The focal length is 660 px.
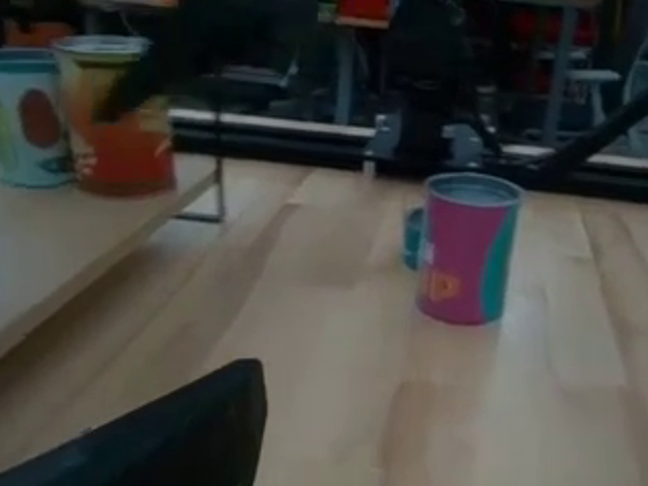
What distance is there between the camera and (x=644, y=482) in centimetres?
28.5

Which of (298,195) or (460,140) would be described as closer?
(298,195)

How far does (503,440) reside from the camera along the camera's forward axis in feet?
1.042

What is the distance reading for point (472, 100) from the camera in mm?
682

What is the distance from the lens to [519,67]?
2.885 metres

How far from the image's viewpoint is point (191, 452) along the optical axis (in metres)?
0.083

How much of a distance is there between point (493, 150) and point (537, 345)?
35.0 centimetres

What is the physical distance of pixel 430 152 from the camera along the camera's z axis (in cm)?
69.1

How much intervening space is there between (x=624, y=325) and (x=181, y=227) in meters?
0.354

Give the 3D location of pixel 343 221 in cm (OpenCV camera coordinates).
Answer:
(1.9, -1.8, 57.8)

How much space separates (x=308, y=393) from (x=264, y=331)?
2.79 inches

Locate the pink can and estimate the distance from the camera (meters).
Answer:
[464,248], 0.397 meters

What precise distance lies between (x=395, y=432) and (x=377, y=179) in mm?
400

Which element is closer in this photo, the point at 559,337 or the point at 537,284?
the point at 559,337

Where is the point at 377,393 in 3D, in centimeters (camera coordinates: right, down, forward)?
(3.0, 8.2, 35.5)

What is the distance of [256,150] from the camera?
73.9 centimetres

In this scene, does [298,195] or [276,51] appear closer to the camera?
[276,51]

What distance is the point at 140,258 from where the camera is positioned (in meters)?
0.508
